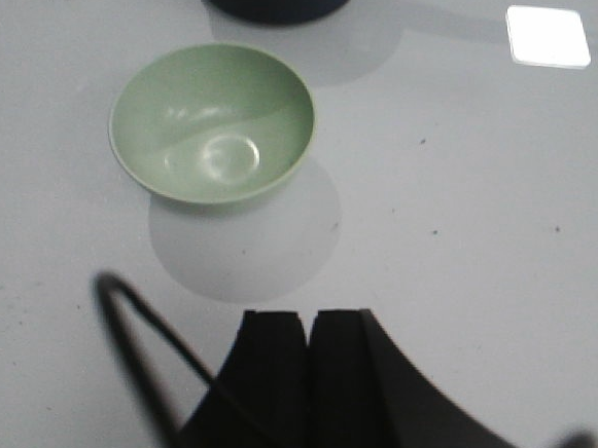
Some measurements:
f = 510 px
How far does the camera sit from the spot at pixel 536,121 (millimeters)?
around 408 millimeters
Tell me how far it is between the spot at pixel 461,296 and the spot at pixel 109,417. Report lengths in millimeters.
around 230 millimeters
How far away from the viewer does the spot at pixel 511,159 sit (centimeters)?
around 39.0 centimeters
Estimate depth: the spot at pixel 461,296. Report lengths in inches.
around 13.4 inches
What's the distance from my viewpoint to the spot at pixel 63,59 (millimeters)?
around 420 millimeters
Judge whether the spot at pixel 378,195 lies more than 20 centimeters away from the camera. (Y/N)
Y
